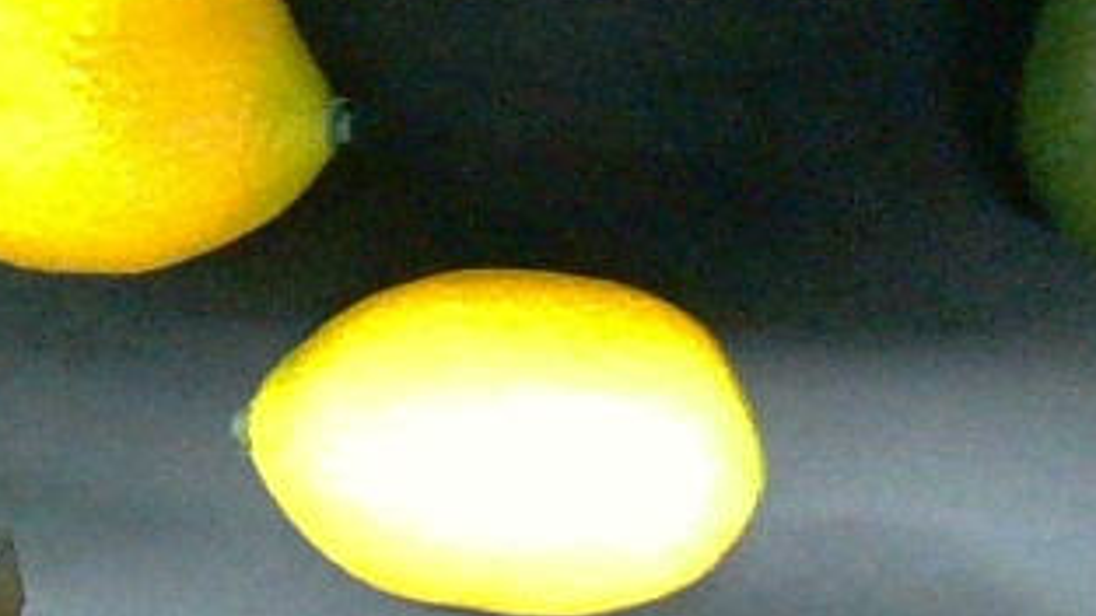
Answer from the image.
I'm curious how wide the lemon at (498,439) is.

54 mm.

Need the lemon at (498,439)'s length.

82 mm.

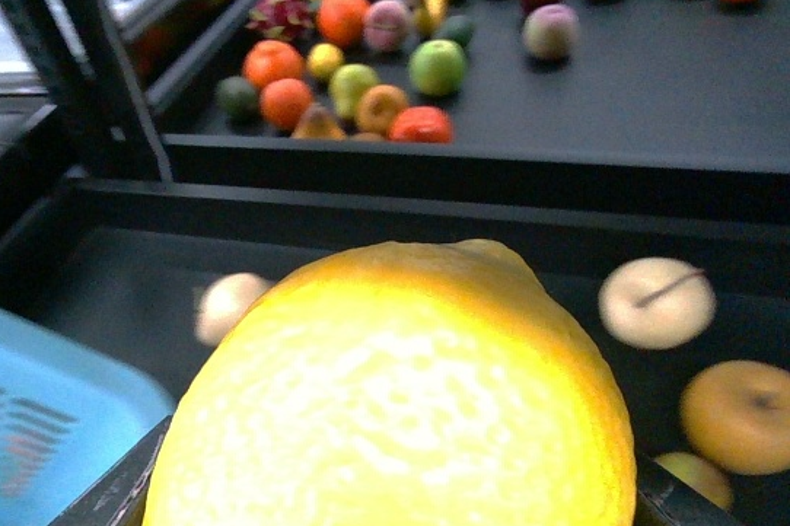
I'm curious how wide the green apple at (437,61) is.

86 mm.

